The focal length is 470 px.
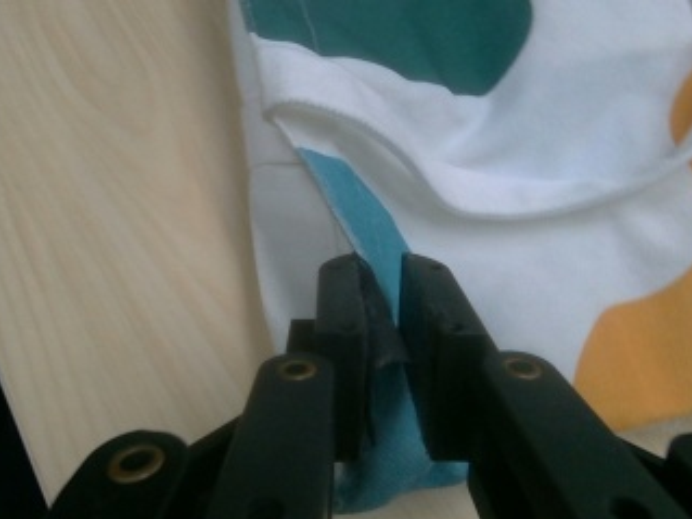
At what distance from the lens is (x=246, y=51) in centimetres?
16.3

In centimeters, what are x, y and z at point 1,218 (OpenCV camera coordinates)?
(-10.1, -1.2, 13.4)

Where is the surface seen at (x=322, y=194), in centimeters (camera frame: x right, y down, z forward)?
(-0.7, -1.9, 13.8)

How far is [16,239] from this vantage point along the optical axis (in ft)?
0.437

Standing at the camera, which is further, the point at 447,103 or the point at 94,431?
the point at 447,103

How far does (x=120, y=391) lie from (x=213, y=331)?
0.096ft

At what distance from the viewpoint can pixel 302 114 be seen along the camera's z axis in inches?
5.77

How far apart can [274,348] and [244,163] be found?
0.067 meters

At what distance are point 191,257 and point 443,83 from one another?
0.371 feet

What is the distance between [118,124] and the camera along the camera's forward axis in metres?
0.157

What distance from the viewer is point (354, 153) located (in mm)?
152

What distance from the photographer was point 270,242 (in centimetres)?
14.0

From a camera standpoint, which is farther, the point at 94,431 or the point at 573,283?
the point at 573,283

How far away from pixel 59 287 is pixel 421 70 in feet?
0.470

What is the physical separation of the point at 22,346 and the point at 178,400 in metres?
0.044

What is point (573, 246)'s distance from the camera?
174mm

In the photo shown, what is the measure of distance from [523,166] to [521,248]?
0.033 meters

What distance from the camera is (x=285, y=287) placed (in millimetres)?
136

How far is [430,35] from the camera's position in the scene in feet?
0.593

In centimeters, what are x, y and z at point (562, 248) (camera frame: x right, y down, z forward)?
(7.9, -0.4, 17.3)

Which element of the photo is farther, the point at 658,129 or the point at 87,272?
the point at 658,129
